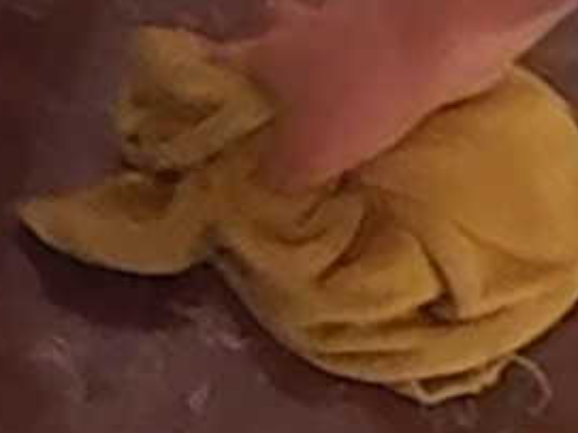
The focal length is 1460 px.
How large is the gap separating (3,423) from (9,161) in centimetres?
16.0

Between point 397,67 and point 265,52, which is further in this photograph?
point 265,52

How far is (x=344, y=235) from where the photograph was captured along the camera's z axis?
0.531 meters

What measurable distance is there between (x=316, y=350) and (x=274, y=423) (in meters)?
0.030

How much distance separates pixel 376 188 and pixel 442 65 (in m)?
0.067

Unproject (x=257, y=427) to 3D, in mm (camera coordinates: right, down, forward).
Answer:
(-12, 74, 526)

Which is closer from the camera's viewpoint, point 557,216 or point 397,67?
point 397,67

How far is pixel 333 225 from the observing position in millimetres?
533

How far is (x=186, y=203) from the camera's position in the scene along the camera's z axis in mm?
558

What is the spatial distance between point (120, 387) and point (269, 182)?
9.3 cm

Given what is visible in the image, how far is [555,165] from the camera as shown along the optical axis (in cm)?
55.6

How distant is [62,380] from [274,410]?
0.255 feet

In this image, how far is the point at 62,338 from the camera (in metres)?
0.549

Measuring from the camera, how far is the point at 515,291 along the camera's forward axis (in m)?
0.542

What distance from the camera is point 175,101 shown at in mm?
576

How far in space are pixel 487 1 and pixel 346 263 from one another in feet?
0.376

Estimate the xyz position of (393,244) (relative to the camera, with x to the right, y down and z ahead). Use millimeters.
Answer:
(37, 10, 534)

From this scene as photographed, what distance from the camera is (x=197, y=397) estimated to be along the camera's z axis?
53.4 centimetres

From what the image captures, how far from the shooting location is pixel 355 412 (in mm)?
531

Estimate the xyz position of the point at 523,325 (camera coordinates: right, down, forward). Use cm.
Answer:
(8.3, 3.8, 54.3)
